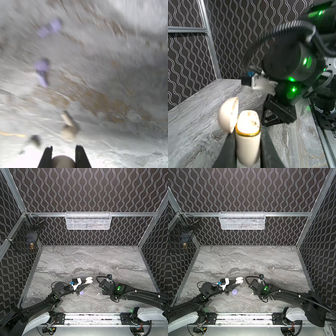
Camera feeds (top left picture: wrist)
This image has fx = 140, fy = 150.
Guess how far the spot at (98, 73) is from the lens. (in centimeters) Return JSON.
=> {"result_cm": 18.0}
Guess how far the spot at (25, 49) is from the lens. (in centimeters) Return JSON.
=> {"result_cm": 17.8}
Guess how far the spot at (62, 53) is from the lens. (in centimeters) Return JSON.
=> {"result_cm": 17.9}
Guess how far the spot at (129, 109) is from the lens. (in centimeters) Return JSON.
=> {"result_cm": 17.8}
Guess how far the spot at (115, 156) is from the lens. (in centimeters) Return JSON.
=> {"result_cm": 17.4}
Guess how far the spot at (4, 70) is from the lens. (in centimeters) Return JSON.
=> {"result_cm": 17.5}
